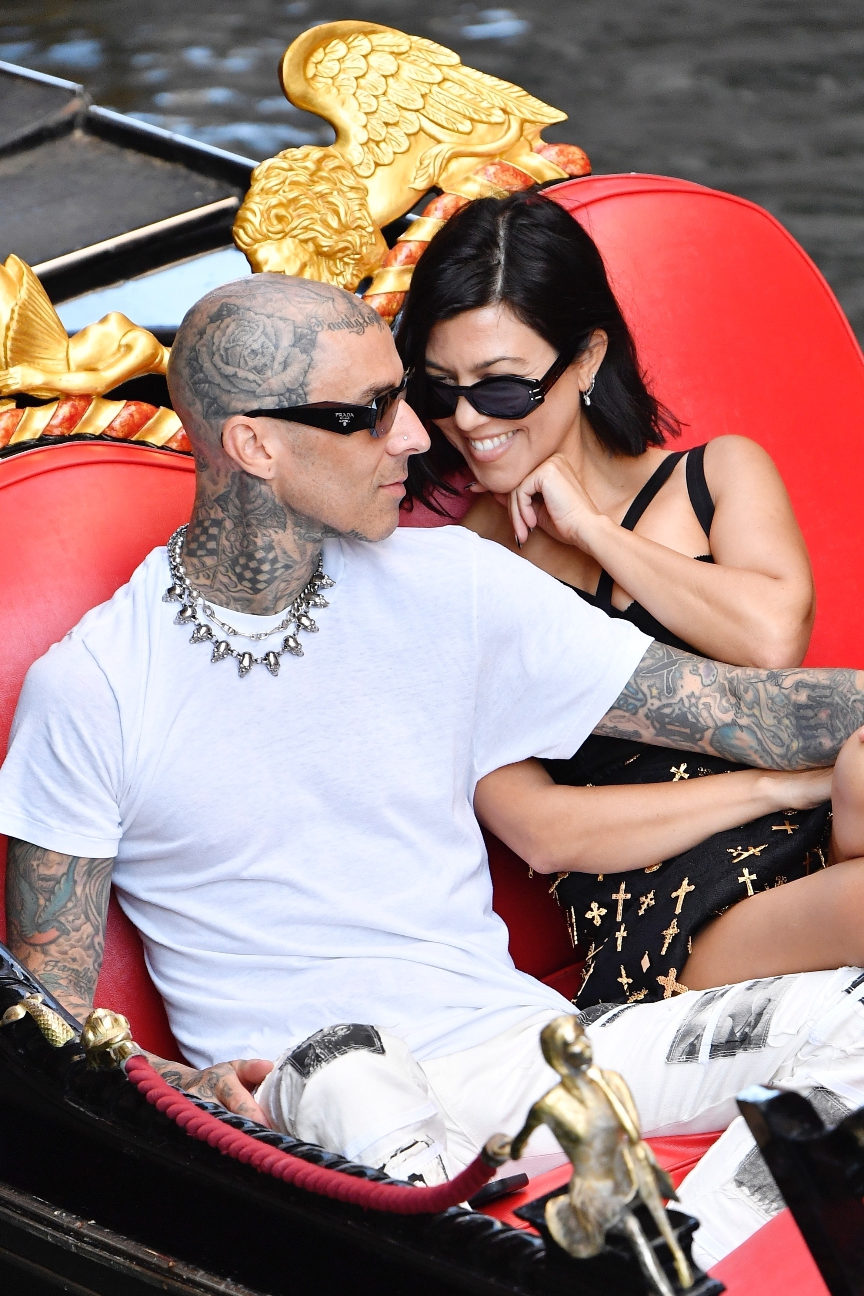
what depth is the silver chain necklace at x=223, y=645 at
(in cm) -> Measured from the camera, the silver chain necklace at x=223, y=645 is 194.9 centimeters away.
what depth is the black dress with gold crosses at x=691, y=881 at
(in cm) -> Measured from the camera, the black dress with gold crosses at x=691, y=881 is 202.0 centimeters away.
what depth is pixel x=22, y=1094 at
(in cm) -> Measured from the camera, pixel x=22, y=1094 is 174.2 centimeters away.
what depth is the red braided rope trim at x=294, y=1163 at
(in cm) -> Measured from the camera, the red braided rope trim at x=294, y=1163 is 157.3 centimeters away.
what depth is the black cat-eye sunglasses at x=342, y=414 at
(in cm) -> Measured from the camera, the black cat-eye sunglasses at x=342, y=414 is 192.2 centimeters away.
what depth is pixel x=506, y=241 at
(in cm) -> Measured from the camera, pixel x=506, y=241 is 213.8 centimeters away.
